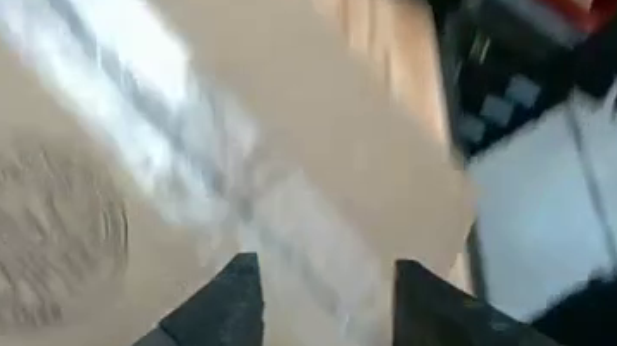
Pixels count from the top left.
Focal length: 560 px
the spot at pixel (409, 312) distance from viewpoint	4 inches
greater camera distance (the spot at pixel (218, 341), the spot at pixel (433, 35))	the spot at pixel (433, 35)
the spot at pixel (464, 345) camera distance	3 inches
